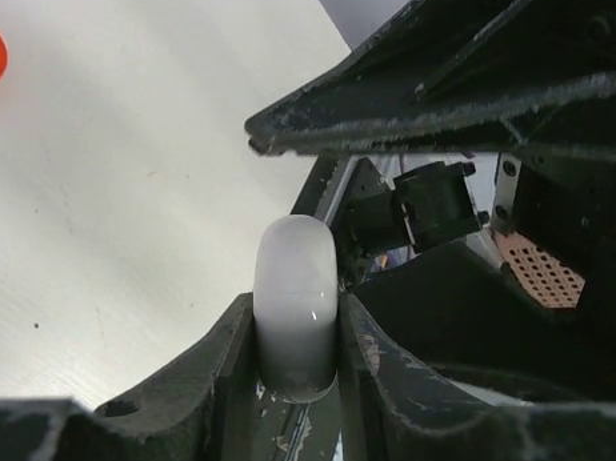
Could you estimate how far point 347,20 is from the camera? Round it. Spell it out.
=> Seventy-three centimetres.
which one closer to camera, point 228,313 or point 194,356?
=> Point 194,356.
How far away does point 119,120 sit from the point where this was shot? Round it. Spell it out.
=> Thirty-eight centimetres.
